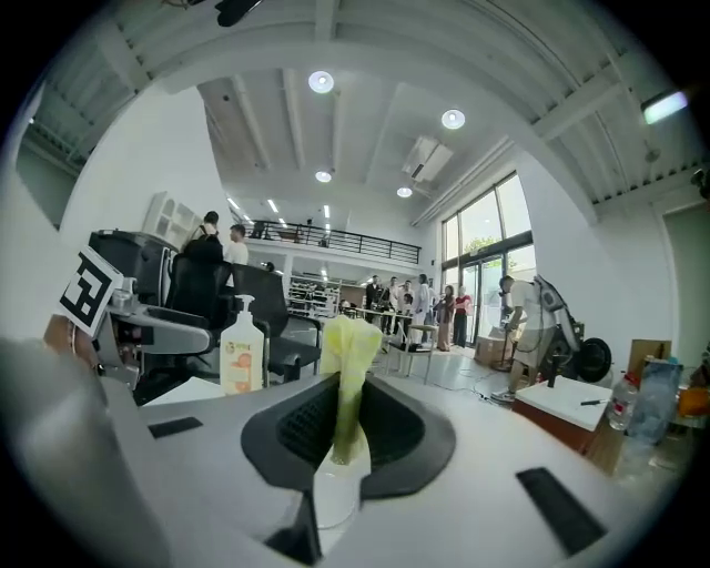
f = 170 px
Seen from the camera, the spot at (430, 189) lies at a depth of 5.12 m.
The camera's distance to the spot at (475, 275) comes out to 4.03 m.
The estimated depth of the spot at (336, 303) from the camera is 5.84 m.
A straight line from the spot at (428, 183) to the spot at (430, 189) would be 0.27 m long.
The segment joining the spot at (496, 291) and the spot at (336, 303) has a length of 4.78 m.
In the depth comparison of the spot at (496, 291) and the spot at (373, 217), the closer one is the spot at (496, 291).
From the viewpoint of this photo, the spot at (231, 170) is 4.62 m away.
